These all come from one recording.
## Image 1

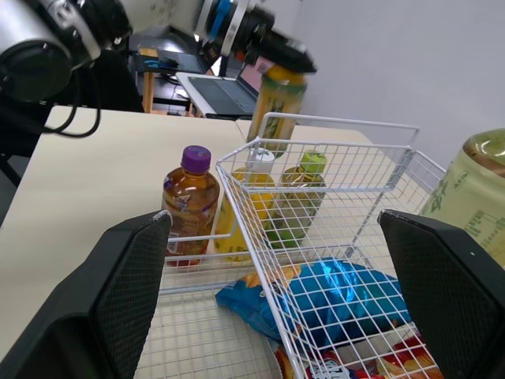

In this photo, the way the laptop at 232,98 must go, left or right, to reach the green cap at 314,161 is right.
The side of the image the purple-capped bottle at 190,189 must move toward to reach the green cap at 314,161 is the right.
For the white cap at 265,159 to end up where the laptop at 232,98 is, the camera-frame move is 0.09 m left, 0.31 m up and 0.83 m forward.
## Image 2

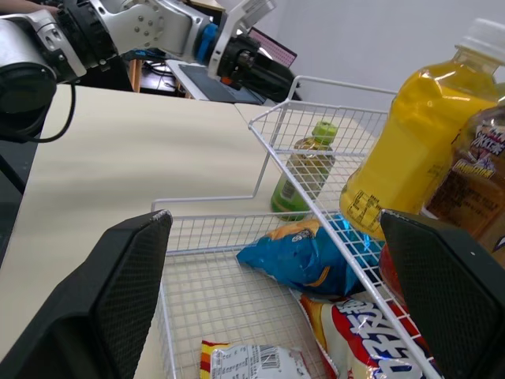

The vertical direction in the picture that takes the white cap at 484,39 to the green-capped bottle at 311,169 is down.
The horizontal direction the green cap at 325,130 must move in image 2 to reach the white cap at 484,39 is right.
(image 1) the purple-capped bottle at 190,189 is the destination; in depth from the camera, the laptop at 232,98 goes closer
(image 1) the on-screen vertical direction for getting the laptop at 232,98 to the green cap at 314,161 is down
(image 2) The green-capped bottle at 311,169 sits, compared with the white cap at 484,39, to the left in the photo.
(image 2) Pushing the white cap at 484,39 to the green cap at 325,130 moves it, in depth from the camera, farther
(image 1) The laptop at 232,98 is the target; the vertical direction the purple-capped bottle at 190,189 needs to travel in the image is up.
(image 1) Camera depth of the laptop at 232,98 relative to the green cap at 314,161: farther.
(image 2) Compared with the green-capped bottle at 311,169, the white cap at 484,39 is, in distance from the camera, closer.
